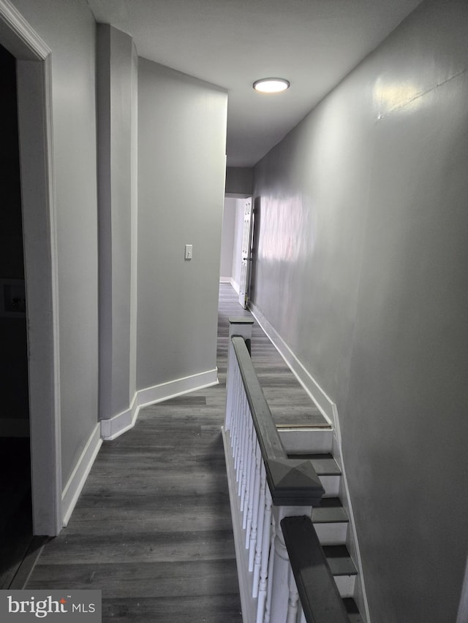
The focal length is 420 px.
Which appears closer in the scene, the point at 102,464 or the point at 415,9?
the point at 415,9

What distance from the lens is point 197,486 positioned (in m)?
2.46

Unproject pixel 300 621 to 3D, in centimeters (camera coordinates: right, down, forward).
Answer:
(16, 75, 102)

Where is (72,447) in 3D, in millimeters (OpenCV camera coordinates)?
(-846, 713, 2213)

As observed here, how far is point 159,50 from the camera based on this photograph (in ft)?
8.95

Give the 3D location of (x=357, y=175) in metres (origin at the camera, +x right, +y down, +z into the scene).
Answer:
(0.81, -0.89, 2.77)

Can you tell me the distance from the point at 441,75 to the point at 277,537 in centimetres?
192

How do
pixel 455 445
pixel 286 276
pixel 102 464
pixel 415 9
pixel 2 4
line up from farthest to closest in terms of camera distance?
1. pixel 286 276
2. pixel 102 464
3. pixel 415 9
4. pixel 455 445
5. pixel 2 4

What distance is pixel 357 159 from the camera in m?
2.76

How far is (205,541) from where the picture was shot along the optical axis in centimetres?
205

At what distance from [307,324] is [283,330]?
995 mm

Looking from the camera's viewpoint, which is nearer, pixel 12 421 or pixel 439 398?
pixel 439 398

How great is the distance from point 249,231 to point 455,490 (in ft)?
19.4

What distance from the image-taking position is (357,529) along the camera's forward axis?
252 centimetres

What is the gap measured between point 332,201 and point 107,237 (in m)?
1.72

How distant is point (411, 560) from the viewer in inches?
72.9

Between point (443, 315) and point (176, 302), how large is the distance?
218 centimetres

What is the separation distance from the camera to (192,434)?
3025 mm

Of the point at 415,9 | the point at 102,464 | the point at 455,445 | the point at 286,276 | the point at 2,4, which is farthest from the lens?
the point at 286,276

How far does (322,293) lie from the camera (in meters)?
3.42

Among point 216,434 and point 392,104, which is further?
point 216,434

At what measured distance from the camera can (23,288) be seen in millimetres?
2643

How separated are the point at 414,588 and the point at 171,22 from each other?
3.05 metres
